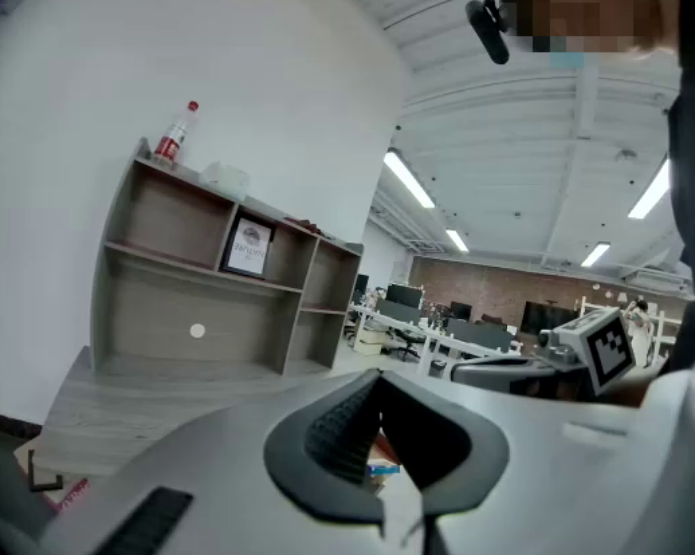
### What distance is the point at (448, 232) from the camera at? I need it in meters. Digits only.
3.60

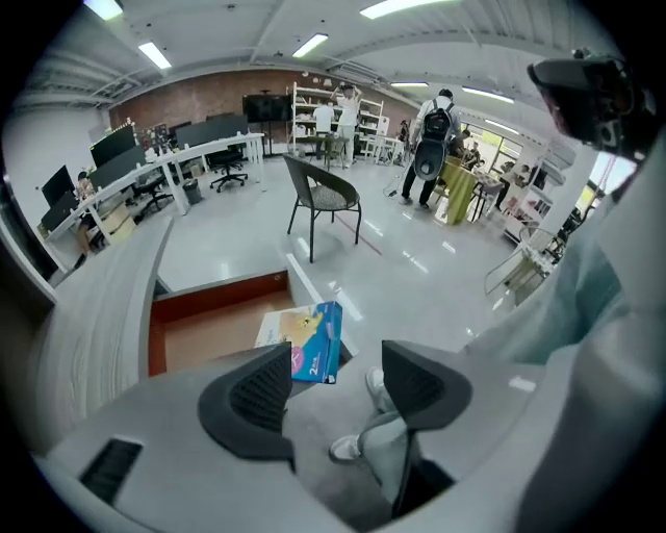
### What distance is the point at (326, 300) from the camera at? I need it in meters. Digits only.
0.96

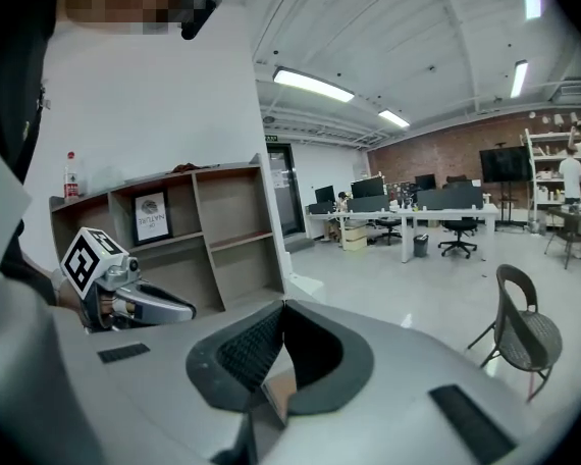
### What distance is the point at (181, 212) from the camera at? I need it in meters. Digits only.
0.54

